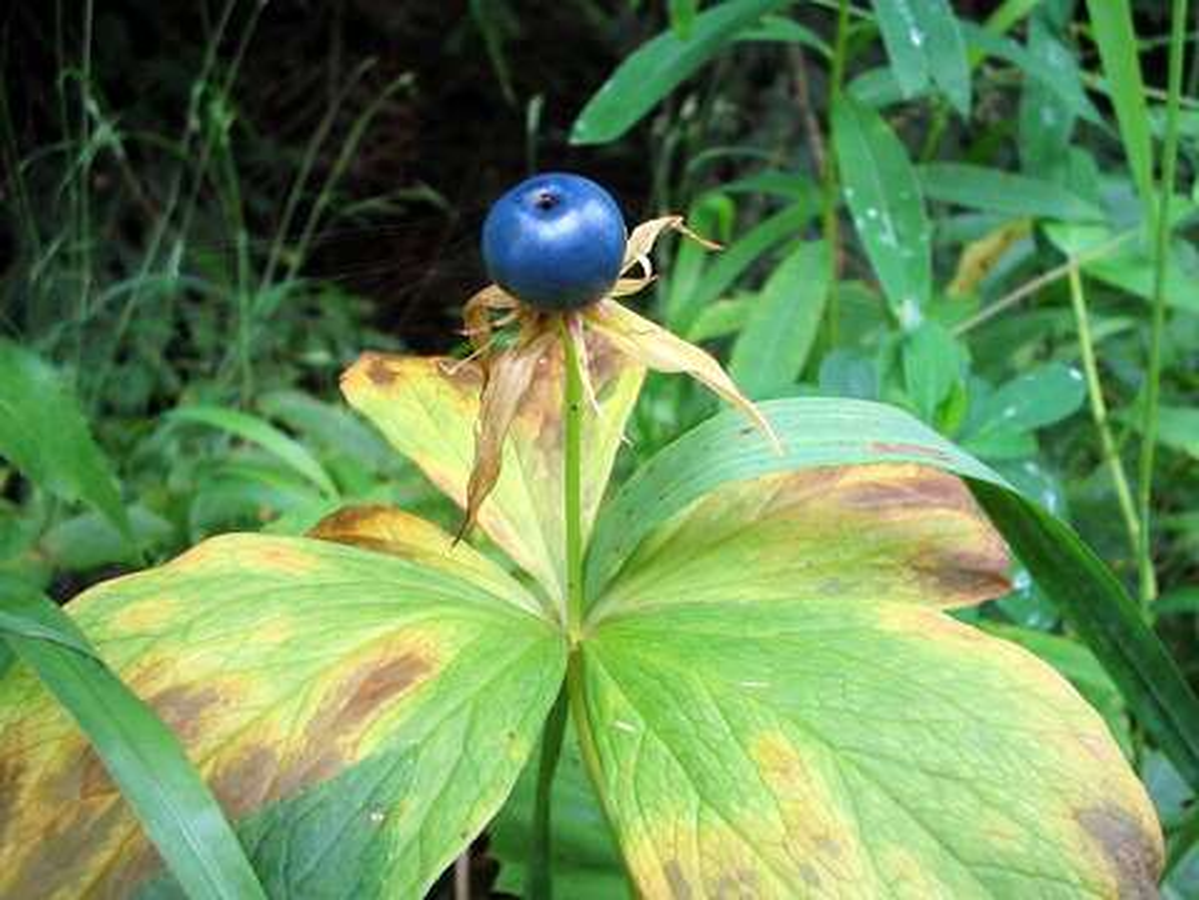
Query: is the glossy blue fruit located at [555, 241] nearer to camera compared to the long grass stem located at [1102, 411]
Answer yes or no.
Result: Yes
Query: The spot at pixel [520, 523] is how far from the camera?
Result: 21.7 cm
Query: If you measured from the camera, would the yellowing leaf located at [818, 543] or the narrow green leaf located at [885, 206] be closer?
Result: The yellowing leaf
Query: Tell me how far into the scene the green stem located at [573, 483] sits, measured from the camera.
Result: 19.8 cm
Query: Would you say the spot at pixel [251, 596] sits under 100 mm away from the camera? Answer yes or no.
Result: No
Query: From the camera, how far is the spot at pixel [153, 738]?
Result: 17.4 cm
